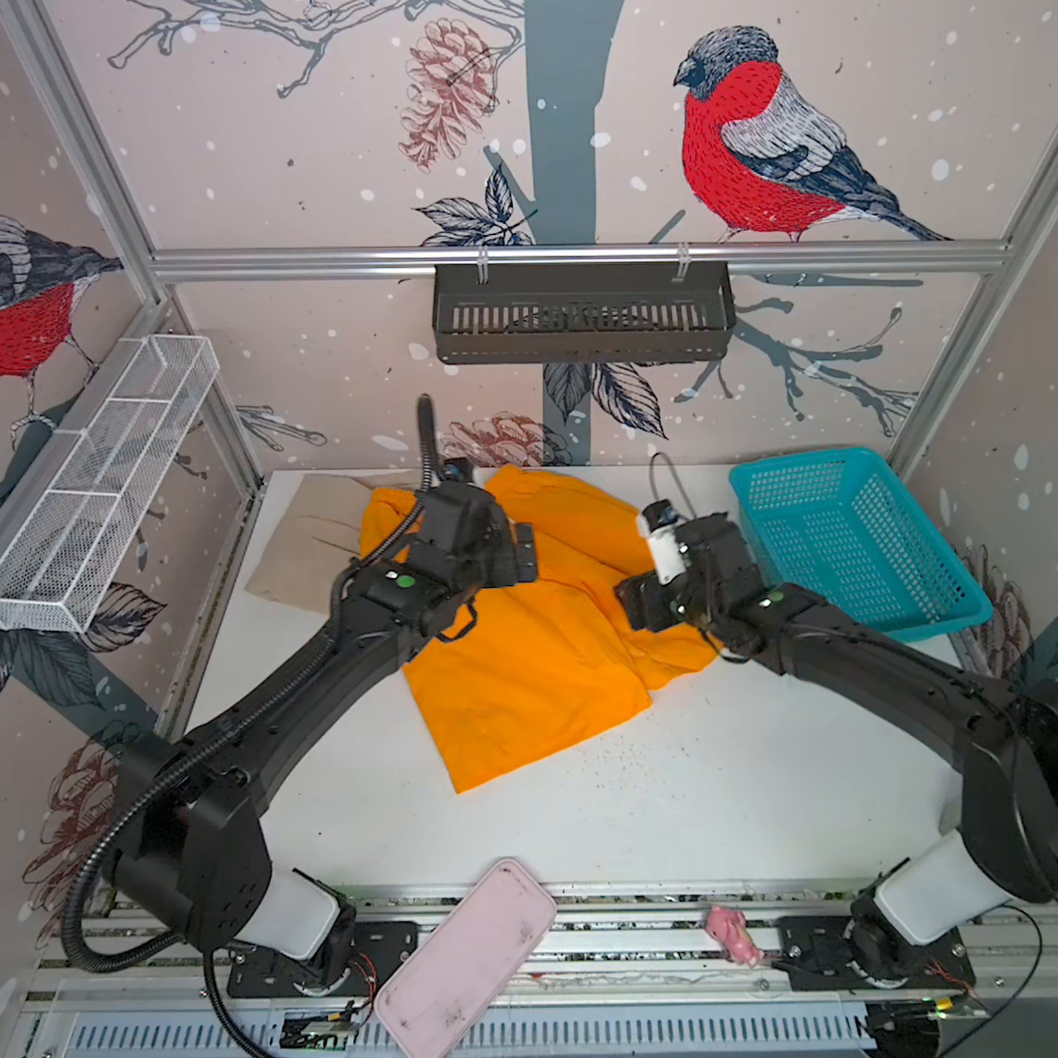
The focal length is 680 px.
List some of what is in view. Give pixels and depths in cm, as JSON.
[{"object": "black hanging wire basket", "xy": [682, 309], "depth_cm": 95.3}, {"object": "aluminium horizontal frame bar", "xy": [845, 260], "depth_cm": 95.2}, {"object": "white wire mesh shelf", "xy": [51, 576], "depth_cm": 70.6}, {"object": "pink flat case", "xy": [435, 1005], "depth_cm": 68.6}, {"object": "small pink crumpled object", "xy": [731, 928], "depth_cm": 73.2}]
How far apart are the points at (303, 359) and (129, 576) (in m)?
0.416
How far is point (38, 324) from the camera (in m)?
0.773
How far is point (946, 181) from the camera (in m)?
0.888
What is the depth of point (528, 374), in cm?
112.3
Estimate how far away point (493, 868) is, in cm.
77.8
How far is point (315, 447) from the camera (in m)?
1.228
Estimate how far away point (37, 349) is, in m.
0.771
